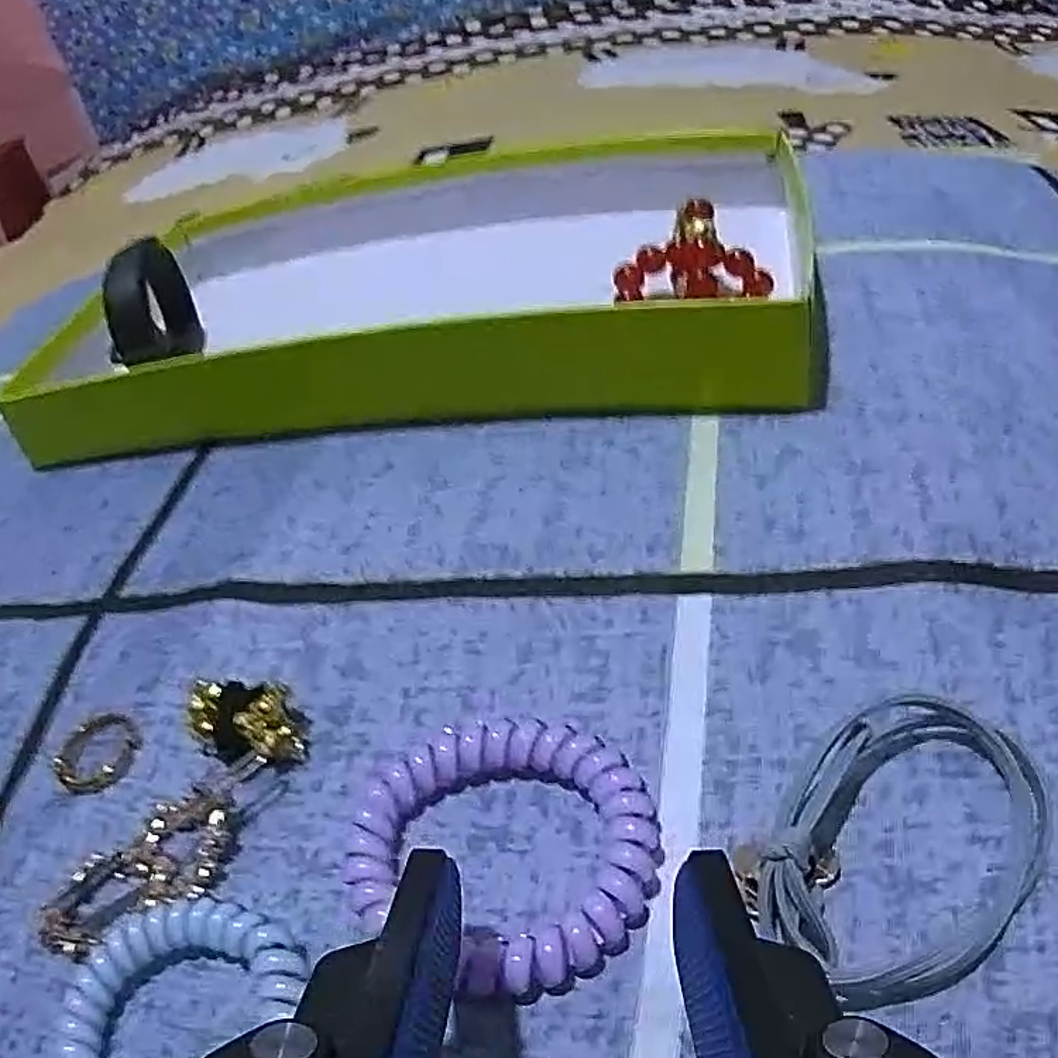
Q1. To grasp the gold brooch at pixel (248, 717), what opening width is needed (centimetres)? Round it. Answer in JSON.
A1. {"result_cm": 2}

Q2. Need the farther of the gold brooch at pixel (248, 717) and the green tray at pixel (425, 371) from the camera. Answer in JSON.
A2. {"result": "green tray"}

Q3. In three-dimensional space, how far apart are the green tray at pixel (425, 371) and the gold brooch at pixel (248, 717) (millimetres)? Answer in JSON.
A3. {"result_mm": 111}

